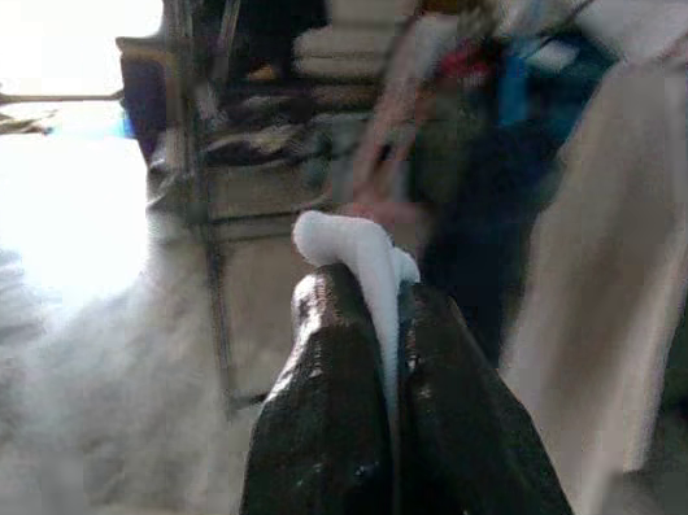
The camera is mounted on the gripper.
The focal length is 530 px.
> What depth would a depth sensor at the camera report for the point at 91,474?
[1] 127.4 cm [2] 87.2 cm
[2]
> From this vantage point, how far off is the point at 59,461?
[1] 88.6 cm [2] 191.5 cm [3] 41.0 cm [4] 414.1 cm
[1]
> Report the depth value at the point at 22,332.
[1] 113.0 cm [2] 213.5 cm [3] 403.3 cm [4] 761.8 cm
[1]
> distance the point at 59,461 and the point at 304,227
[1] 98.2 cm [2] 188.2 cm [3] 690.9 cm [4] 360.6 cm
[1]
> Compute the depth of the point at 304,227 in camera coordinates.
[1] 10.4 cm [2] 17.6 cm [3] 3.6 cm [4] 6.1 cm
[1]
> Which lies at the greater depth: the point at 317,276 or the point at 284,375?
[1] the point at 317,276 [2] the point at 284,375
[1]
> How far does the camera sit from the point at 335,240?
[1] 5.1 cm [2] 27.1 cm [3] 15.6 cm [4] 8.9 cm
[4]
